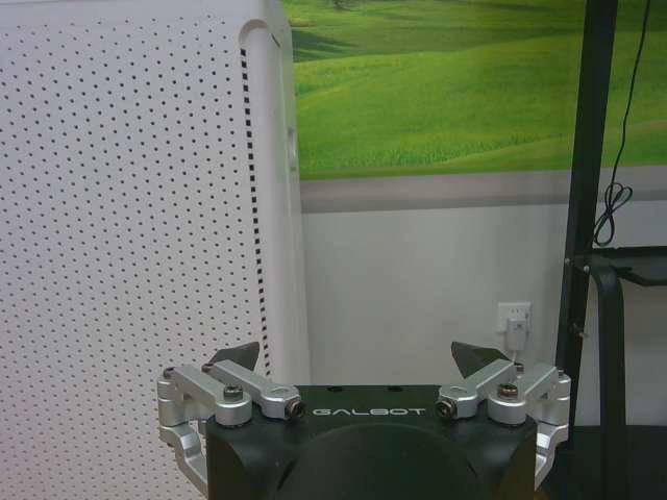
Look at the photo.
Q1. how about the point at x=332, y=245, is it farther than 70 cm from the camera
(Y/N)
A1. Y

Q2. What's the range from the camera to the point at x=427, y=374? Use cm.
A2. Looks like 114 cm.

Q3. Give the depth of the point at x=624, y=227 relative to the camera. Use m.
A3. Around 1.02 m.

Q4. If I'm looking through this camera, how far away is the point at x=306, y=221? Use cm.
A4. It's roughly 106 cm from the lens.

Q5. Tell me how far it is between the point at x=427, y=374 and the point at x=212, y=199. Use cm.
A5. Around 84 cm, point to point.

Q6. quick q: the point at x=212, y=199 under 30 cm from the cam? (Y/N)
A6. N

